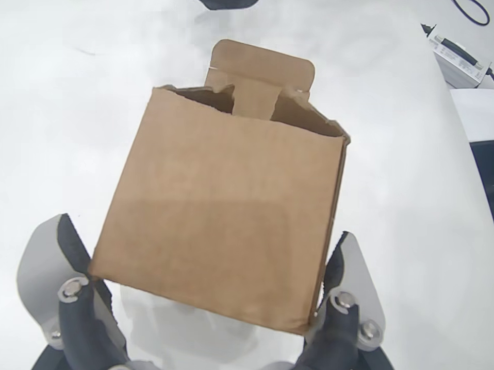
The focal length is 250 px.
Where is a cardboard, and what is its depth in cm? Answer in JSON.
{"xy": [221, 212], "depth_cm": 8.8}
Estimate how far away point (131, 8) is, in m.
0.21
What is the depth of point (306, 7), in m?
0.21
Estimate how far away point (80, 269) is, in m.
0.09
